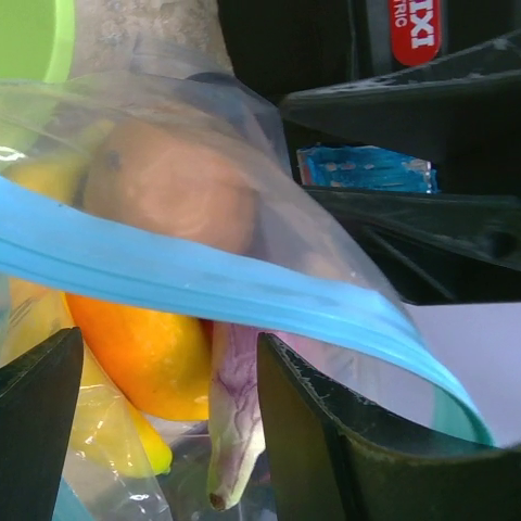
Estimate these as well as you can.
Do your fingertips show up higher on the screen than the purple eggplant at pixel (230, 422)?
Yep

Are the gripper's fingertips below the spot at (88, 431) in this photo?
Nope

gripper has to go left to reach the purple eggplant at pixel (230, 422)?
Nope

